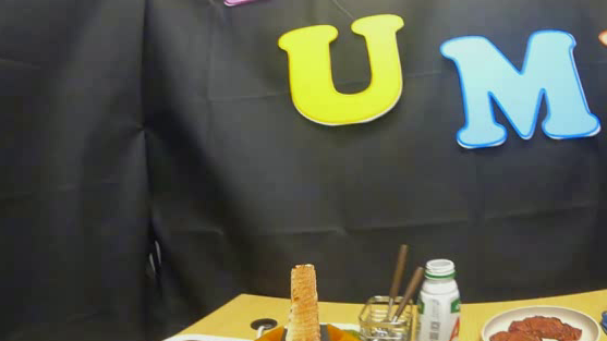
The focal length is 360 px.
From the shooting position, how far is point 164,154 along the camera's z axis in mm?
1002

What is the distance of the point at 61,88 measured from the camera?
2.496 ft

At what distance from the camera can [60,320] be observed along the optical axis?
2.198 ft

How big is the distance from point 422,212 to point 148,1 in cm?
115.6

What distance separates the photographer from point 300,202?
2.869 ft

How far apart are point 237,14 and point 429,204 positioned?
2.659ft

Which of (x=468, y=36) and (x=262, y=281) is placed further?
(x=262, y=281)

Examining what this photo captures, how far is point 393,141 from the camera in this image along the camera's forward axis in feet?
2.669

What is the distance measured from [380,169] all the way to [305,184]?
0.615 feet

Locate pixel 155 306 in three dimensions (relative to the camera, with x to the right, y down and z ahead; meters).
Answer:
(-0.468, 0.485, 0.978)

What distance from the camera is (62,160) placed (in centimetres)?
76.0

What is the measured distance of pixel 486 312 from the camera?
0.608m

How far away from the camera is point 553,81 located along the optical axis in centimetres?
66.7

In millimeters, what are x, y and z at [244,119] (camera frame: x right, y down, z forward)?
(-155, -156, 926)

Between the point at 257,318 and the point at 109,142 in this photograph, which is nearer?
the point at 257,318

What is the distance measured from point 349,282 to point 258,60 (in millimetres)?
708

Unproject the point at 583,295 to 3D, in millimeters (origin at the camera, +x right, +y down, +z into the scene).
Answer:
(614, 303, 553)

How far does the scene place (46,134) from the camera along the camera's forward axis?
0.720 metres

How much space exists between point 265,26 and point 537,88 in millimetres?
738

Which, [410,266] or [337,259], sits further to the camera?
[337,259]

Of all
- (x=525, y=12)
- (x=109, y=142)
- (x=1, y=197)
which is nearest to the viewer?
(x=1, y=197)

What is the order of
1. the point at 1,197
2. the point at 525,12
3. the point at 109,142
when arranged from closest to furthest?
the point at 1,197
the point at 525,12
the point at 109,142

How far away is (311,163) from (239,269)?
15.11 inches
